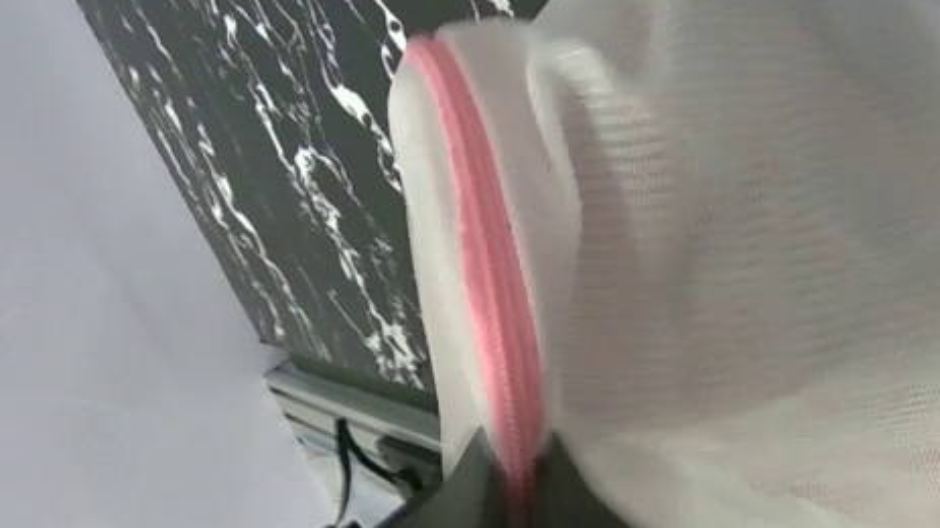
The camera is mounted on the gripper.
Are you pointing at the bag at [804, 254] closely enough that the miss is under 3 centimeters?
No

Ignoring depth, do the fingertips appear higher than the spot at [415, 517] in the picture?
Yes

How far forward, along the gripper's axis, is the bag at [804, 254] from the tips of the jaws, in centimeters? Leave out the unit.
2.7

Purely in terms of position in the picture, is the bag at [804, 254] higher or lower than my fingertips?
Higher

